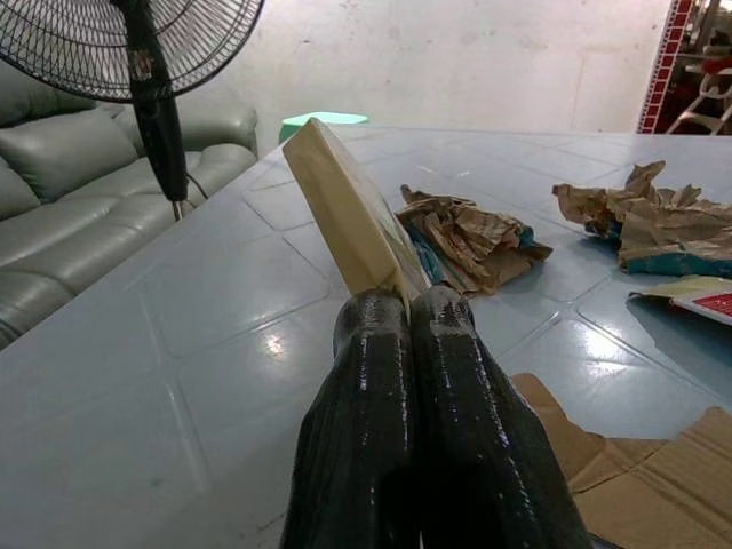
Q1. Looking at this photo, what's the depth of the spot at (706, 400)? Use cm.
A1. About 21.9 cm from the camera.

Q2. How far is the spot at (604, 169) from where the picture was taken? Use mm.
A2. 569 mm, roughly.

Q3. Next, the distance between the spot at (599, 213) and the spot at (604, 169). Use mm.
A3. About 238 mm.

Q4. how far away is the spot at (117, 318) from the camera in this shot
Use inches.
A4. The spot at (117, 318) sits about 10.8 in away.

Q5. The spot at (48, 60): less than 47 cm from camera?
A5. no

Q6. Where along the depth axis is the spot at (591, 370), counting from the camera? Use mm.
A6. 237 mm from the camera.

